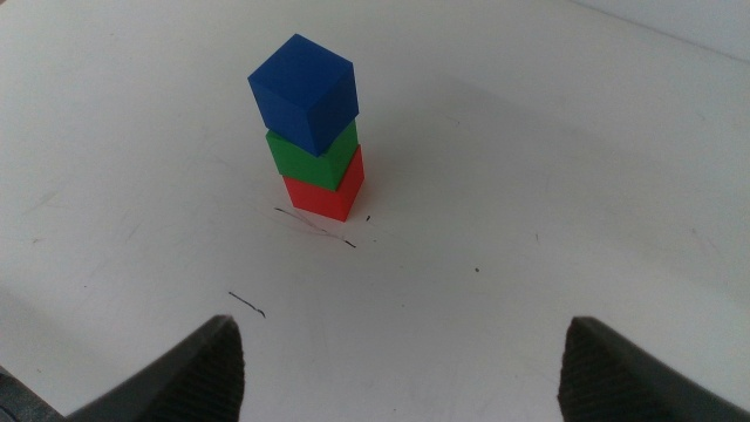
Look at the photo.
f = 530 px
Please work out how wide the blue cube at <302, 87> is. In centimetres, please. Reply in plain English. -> In reality, the blue cube at <302, 87> is 6.8 centimetres wide.
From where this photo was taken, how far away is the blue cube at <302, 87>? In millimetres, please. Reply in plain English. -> The distance between the lens and the blue cube at <302, 87> is 342 millimetres.
